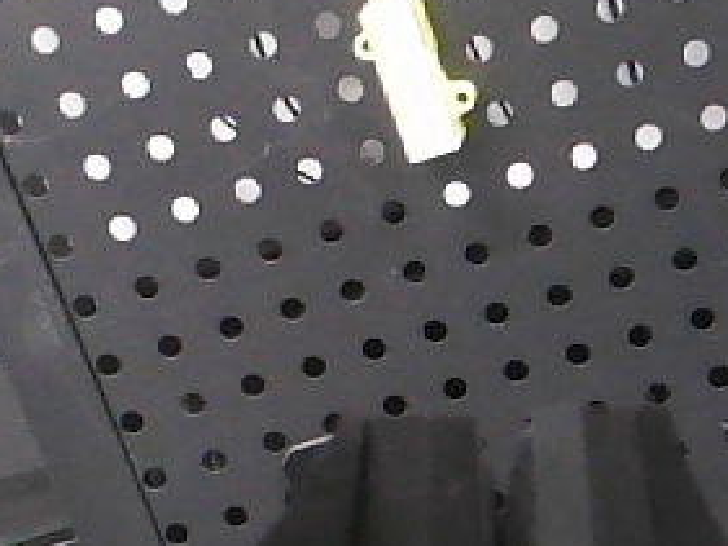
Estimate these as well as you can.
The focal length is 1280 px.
The range from the camera to the surface at column 591, row 415 is 0.107 metres.
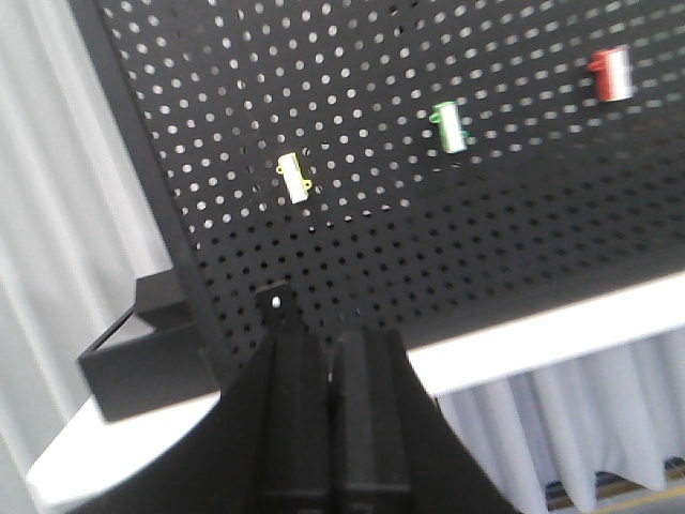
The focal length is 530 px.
The range from the camera to the surface at column 672, row 411 is 1.223 metres.
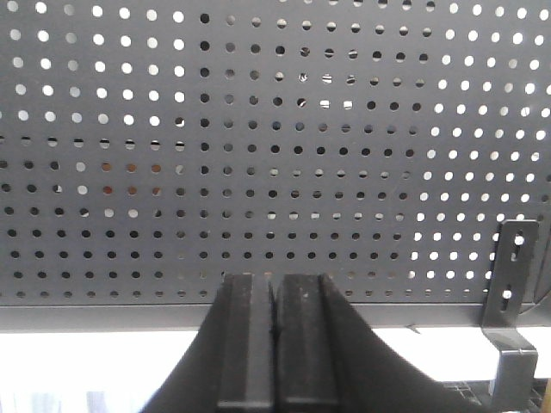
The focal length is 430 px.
The range from the camera to the surface at column 455, row 50 is 0.281 metres.
